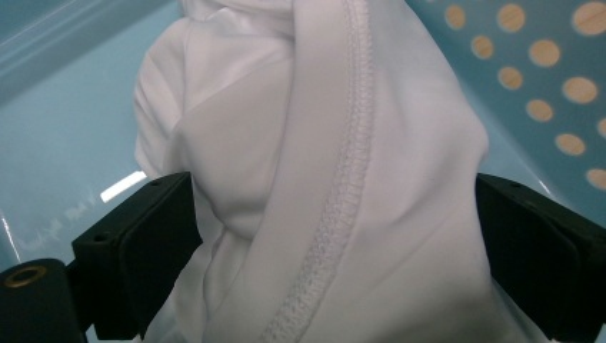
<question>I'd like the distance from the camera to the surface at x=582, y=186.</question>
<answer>About 11.1 centimeters from the camera.</answer>
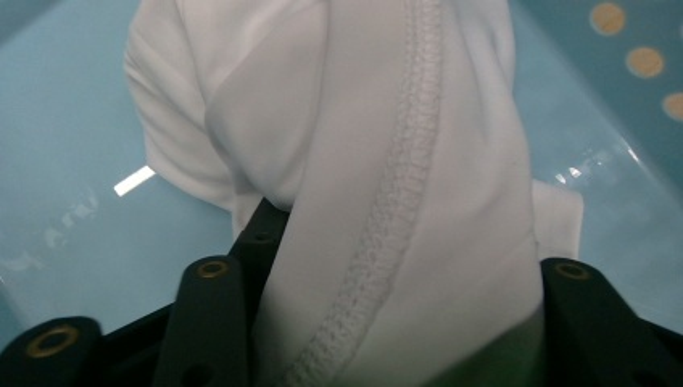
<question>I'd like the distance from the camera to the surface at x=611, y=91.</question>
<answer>About 10.4 centimeters from the camera.</answer>
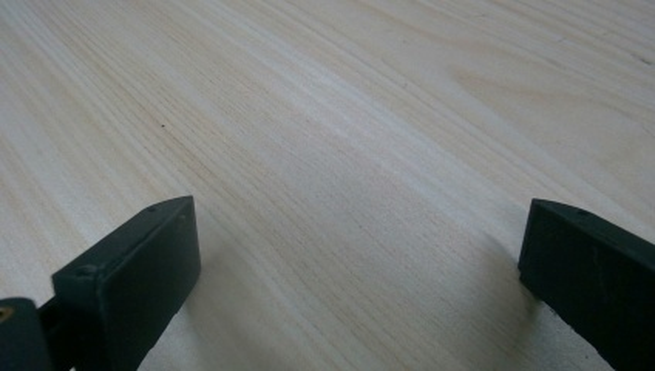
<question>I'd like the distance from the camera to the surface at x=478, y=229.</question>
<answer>About 10.4 centimeters from the camera.</answer>
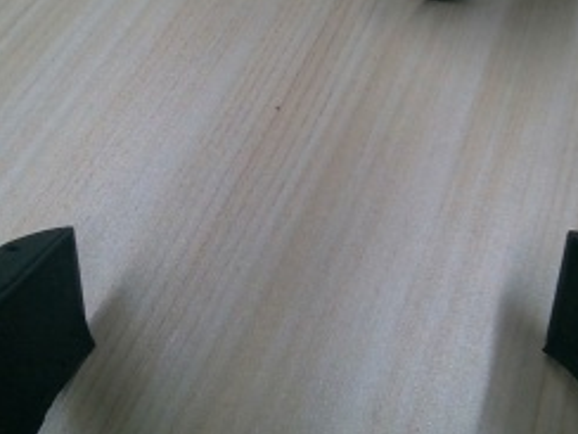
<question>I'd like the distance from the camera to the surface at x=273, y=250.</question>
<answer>About 10.7 centimeters from the camera.</answer>
